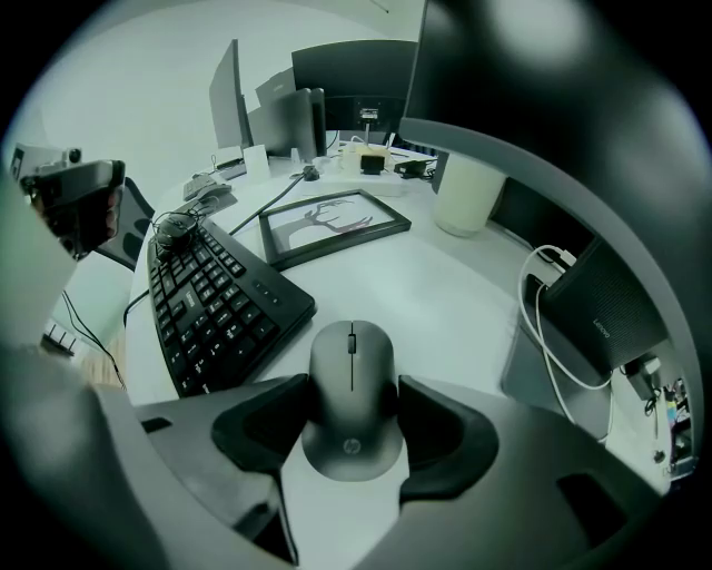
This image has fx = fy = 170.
How far is the keyboard at [211, 294] from where the picture was taken?
Approx. 13.6 centimetres
How far is the desk at [446, 290] from where the picture was taken?
Approx. 17.0 centimetres
How far is the point at [214, 326] from where the picture was taken?
Approx. 11.7 centimetres
How far is the point at [439, 357] from where the picture was taken?
Approx. 12.5 centimetres
How far is the mouse at [352, 367] from where the picture was taken?
Approx. 8.6 centimetres
How far is the point at [482, 252] from where the picture was taken?
Approx. 21.5 centimetres
Depth reading at the point at [274, 338]?
Approx. 11.8 centimetres
Please verify whether the lens is less than 11 centimetres from the point at [280, 253].
No
